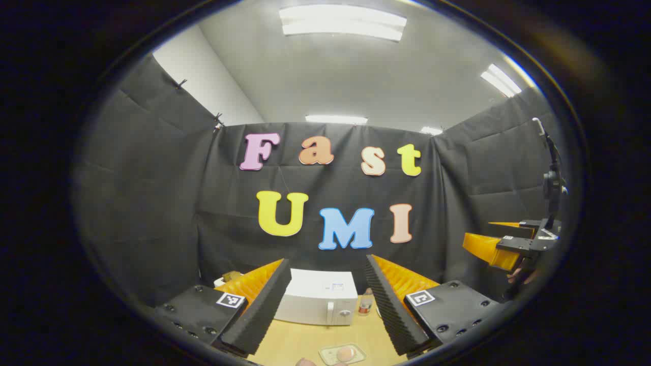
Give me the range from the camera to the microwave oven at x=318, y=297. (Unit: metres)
0.505 m
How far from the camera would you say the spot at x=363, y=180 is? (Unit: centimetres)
111.8 cm
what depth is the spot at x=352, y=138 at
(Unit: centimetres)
120.2 cm
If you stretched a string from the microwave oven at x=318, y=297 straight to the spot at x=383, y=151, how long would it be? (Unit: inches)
45.4 in
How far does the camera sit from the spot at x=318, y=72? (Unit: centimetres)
185.0 cm
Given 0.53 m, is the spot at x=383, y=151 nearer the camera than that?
no
